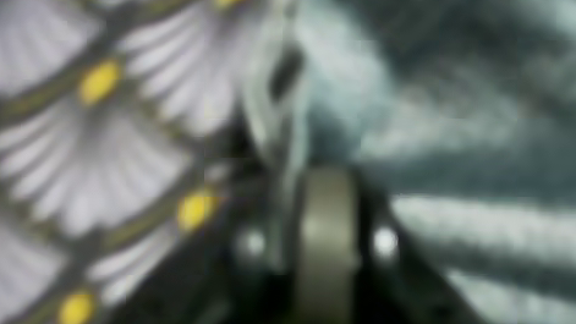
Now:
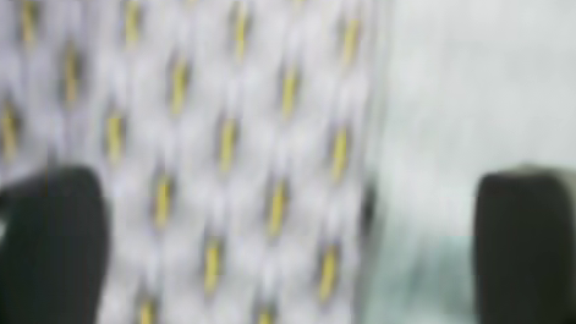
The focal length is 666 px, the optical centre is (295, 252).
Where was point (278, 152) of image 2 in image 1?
out of view
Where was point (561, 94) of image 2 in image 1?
out of view
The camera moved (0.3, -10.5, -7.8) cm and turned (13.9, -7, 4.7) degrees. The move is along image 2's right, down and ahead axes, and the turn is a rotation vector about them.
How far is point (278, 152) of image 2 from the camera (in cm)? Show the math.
In image 1: out of view, so can't triangulate
Depth by eye ≈ 22.2 cm
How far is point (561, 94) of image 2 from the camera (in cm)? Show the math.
In image 1: out of view, so can't triangulate
Depth by eye ≈ 22.6 cm
